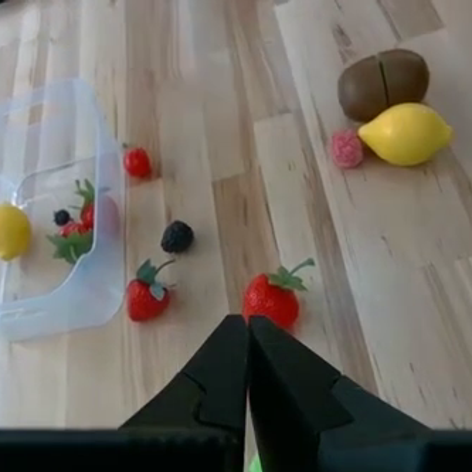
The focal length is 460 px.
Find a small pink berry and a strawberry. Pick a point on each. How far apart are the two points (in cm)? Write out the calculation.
Small pink berry: pixel (345, 141), depth: about 34.1 cm
Strawberry: pixel (146, 291), depth: about 33.6 cm
Difference across the image: about 18.4 cm
Depth difference = 34.1 - 33.6 = 0.5 cm
Total distance = sqrt(difference across the image^2 + depth difference^2) = sqrt(18.4^2 + 0.5^2) = 18.4 cm
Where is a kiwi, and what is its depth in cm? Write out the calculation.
Location: (383, 82)
Opposite edges: (372, 55), (391, 105)
Span in pixels = sqrt((391 - 372)^2 + (105 - 55)^2) = 53 px
Physical span: about 3.9 cm
Depth = focal length * physical span / span in pixels = 460 * 3.9 / 53 = 33.8 cm
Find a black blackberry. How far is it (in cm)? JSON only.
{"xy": [177, 236], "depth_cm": 35.0}
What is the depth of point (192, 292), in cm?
34.3
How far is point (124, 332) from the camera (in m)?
0.345
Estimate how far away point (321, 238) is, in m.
0.330
